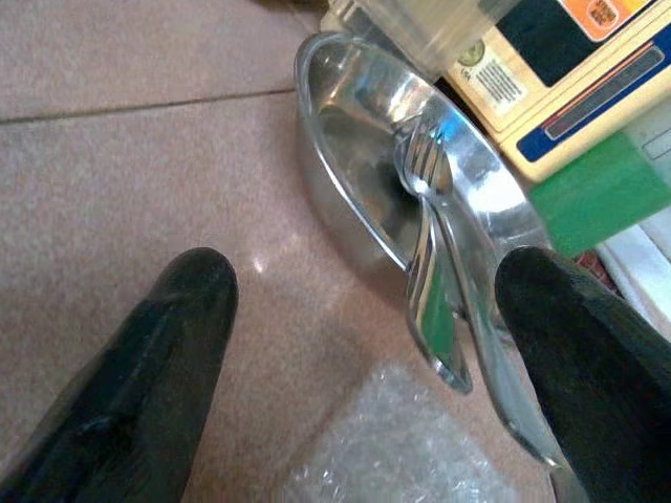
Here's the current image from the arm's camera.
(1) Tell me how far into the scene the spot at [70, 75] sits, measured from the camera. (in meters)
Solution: 0.122 m
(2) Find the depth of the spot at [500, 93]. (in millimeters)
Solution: 278 mm
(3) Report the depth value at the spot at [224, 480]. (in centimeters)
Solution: 8.9 cm
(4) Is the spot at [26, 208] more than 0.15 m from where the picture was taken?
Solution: no
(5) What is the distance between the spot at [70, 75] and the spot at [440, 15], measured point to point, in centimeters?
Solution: 19.9 cm
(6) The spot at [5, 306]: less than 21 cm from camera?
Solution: yes
